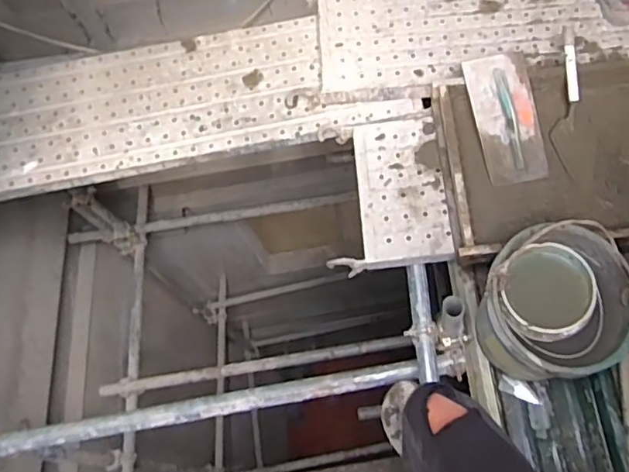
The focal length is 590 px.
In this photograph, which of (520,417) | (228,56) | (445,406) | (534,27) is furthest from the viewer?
(228,56)

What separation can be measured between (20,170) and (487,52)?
4.517 feet

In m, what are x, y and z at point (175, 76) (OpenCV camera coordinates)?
(-0.409, -0.485, 1.837)

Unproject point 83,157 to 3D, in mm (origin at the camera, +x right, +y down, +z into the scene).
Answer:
(-643, -228, 1786)

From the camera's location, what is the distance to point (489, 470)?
73.8 centimetres

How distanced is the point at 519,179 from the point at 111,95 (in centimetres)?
122.7

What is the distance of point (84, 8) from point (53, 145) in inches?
34.39

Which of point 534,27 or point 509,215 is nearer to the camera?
point 509,215

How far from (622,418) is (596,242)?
46.4 centimetres

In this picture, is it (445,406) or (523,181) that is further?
(523,181)

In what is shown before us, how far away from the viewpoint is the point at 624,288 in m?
1.194

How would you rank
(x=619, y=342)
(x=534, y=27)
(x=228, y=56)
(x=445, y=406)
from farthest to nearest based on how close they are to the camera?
(x=228, y=56)
(x=534, y=27)
(x=619, y=342)
(x=445, y=406)

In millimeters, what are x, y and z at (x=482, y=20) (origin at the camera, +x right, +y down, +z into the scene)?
(501, -643, 1674)

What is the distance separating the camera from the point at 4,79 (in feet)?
6.551

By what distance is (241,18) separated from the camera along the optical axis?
244.5 centimetres

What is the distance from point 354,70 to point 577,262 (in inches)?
31.90

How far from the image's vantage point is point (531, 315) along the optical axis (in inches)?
48.16

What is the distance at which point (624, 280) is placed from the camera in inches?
46.86

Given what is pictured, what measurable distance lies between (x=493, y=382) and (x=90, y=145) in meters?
1.295

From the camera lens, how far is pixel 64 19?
2428mm

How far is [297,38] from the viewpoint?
1798mm

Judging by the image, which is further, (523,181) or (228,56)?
(228,56)

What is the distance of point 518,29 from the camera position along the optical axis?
1.645m
